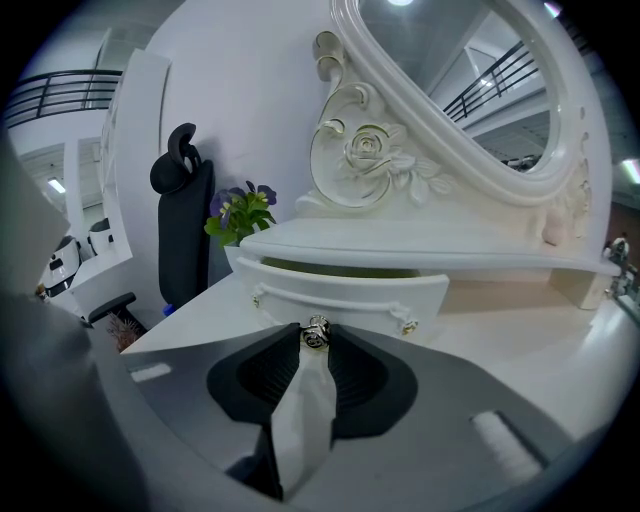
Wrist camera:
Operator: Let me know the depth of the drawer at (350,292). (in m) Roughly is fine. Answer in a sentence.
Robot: It's about 0.10 metres away.
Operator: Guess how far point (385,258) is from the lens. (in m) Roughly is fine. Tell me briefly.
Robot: About 0.10 metres from the camera.
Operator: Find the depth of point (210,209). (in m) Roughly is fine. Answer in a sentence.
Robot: It's about 0.20 metres away.
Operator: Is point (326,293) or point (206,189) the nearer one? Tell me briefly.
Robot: Point (326,293), I think.
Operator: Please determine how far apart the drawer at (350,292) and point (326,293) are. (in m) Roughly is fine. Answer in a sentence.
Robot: It's about 0.02 metres.
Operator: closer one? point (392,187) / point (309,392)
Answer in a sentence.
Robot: Point (309,392) is nearer.
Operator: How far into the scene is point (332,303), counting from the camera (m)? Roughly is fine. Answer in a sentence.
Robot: It's roughly 0.11 metres from the lens.
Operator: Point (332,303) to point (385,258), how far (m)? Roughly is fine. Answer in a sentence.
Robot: The distance is about 0.05 metres.
